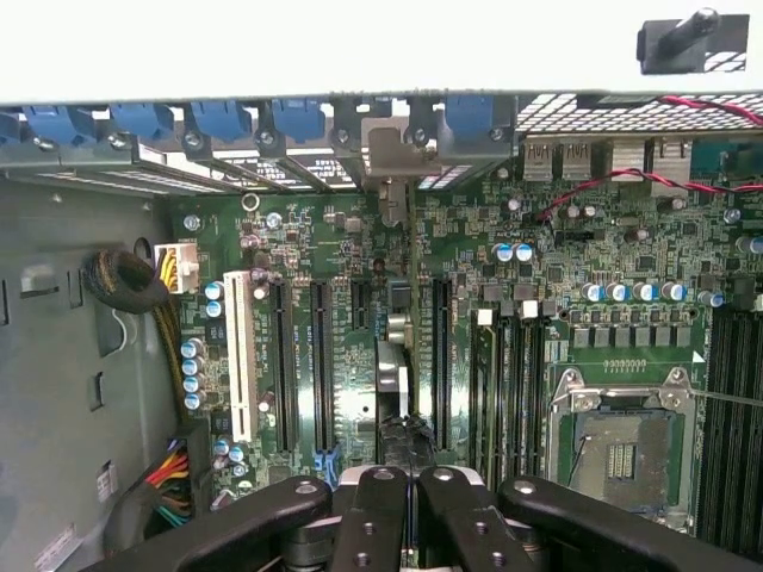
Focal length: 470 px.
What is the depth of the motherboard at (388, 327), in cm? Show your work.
True size ≈ 28.2 cm
Edges: (181, 312), (727, 353)
Size in the image = √((727 − 181)² + (353 − 312)²) = 548 px
Distance = focal length × true size ÷ size in the image = 470 × 28.2 ÷ 548 = 24.2 cm
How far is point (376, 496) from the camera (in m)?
0.098
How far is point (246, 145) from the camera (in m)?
0.129
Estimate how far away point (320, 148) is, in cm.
12.7
